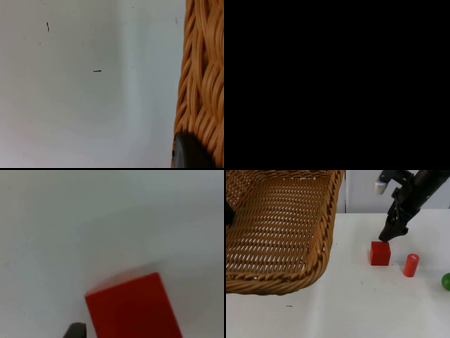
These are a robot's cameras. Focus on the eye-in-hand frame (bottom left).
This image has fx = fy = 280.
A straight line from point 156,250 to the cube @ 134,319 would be 0.081 m long.
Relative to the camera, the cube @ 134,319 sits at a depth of 0.172 m.
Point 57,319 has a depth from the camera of 0.216 m.
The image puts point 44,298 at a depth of 0.216 m.
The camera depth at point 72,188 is 0.234 m.
